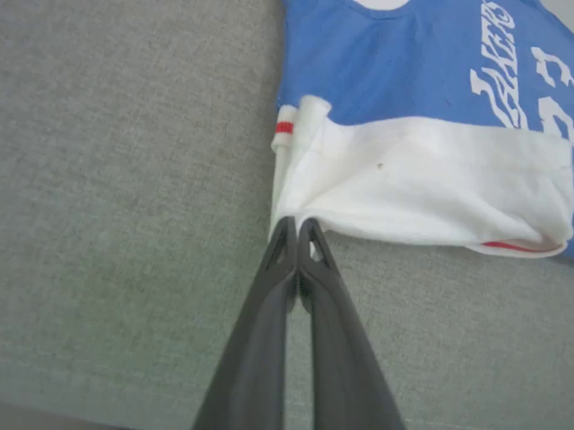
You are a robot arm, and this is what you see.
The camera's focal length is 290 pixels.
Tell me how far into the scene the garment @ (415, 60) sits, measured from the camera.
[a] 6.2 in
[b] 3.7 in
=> a
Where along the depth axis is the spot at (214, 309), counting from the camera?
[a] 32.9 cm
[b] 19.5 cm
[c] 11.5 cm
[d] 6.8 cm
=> c
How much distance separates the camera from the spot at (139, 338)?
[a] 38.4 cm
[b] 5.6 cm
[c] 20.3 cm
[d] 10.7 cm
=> d
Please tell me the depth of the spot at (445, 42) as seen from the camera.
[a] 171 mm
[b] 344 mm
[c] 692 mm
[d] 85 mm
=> a
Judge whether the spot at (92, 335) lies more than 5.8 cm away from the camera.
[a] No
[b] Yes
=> b
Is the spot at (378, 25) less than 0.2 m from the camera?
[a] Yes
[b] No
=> a
